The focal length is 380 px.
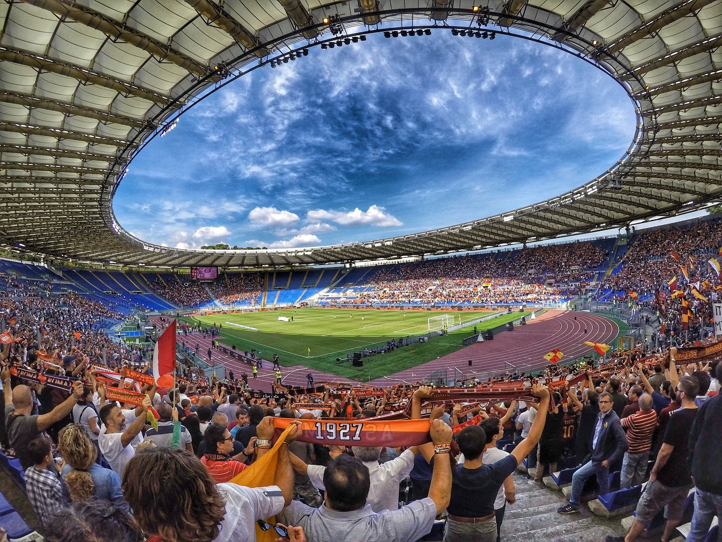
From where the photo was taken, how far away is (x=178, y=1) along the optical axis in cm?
1166

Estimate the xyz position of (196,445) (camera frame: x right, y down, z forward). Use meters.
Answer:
(-2.38, 2.52, 5.53)

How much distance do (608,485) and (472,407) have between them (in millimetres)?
1925

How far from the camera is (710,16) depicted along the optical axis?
43.7 feet

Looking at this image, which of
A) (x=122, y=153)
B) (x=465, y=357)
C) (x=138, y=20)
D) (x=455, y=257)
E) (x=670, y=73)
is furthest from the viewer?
(x=455, y=257)

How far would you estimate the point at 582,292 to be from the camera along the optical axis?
44.0m

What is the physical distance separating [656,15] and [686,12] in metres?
0.97

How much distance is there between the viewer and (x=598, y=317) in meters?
34.0

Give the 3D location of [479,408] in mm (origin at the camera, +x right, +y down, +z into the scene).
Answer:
(1899, 2203, 6109)

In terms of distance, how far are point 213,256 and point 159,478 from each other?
223 ft

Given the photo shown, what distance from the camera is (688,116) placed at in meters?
19.7

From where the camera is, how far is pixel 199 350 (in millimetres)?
30484

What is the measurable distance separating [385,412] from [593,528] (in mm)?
4199

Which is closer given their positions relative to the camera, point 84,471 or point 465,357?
point 84,471

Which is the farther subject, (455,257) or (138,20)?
(455,257)

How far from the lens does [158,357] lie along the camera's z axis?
5.37 m

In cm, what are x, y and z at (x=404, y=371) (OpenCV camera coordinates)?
(251, 581, 2197)

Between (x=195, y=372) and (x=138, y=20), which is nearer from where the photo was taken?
(x=138, y=20)

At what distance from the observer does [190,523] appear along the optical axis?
5.80 feet

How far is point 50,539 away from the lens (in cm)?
168

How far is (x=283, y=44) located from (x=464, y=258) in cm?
5693

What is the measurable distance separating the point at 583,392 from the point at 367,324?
3330cm

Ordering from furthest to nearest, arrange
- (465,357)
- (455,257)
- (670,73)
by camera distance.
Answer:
(455,257) → (465,357) → (670,73)
